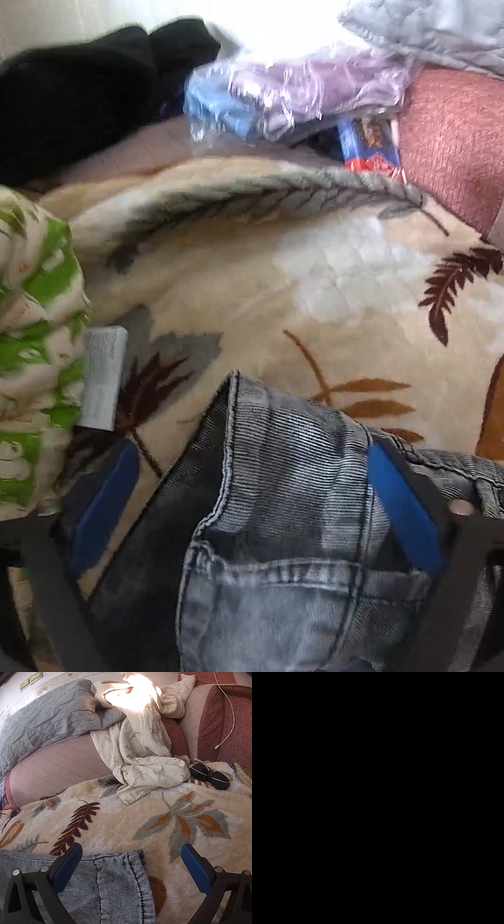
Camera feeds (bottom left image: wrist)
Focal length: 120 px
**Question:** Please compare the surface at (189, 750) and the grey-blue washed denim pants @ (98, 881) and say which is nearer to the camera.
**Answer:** the grey-blue washed denim pants @ (98, 881)

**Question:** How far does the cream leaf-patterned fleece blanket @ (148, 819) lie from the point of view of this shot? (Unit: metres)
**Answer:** 0.197 m

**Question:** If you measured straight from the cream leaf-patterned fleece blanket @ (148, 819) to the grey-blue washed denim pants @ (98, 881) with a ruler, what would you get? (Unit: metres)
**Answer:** 0.127 m

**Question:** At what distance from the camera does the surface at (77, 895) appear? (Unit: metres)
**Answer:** 0.105 m

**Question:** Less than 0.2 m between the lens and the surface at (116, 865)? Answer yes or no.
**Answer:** yes

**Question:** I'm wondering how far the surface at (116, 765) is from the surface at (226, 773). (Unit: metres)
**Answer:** 0.283 m

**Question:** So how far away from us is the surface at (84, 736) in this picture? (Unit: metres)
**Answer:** 0.312 m

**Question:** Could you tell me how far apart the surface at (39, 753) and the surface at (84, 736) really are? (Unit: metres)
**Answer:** 0.178 m

